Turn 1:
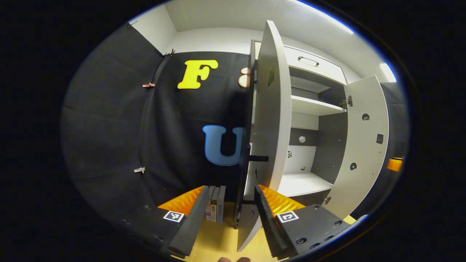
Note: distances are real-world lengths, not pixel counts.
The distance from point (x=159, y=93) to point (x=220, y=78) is 45 cm.
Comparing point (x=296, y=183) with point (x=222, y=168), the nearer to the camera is point (x=296, y=183).
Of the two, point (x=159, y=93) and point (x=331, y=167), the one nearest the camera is point (x=331, y=167).
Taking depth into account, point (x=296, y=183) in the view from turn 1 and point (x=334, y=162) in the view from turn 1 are 25 cm apart.
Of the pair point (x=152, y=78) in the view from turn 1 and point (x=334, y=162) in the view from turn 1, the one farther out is point (x=152, y=78) in the view from turn 1.
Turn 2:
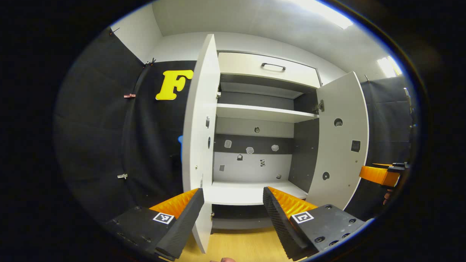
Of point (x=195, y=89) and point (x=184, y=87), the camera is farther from point (x=184, y=87).
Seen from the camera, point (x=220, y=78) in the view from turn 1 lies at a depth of 74 cm.
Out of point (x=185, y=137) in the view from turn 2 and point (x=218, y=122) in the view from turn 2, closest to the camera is point (x=185, y=137) in the view from turn 2.
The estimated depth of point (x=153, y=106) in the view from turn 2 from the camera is 78 cm.
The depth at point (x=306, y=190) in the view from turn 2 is 47 cm.
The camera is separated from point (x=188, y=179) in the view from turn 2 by 18 cm.
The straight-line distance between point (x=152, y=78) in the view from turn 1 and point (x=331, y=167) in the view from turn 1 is 130 cm.
